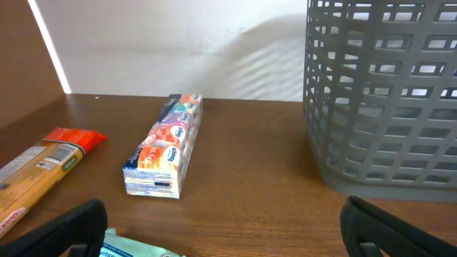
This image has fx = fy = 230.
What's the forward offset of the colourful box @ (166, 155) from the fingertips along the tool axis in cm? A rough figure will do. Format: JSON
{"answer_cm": 20}
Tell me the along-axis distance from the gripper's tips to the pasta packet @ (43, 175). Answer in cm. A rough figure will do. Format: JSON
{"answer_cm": 19}
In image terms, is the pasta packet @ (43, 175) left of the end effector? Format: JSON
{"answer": true}
